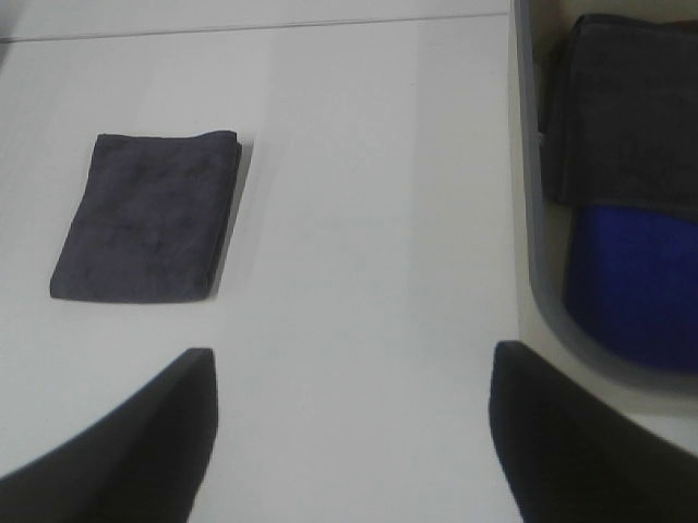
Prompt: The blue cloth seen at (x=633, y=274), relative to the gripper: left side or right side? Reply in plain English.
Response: Right!

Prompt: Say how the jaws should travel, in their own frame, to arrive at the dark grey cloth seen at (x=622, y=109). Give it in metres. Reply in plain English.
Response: It's 0.236 m to the right, 0.012 m up and 0.364 m forward.

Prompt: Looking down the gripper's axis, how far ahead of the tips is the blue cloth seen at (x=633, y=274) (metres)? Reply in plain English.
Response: Estimated 0.268 m.

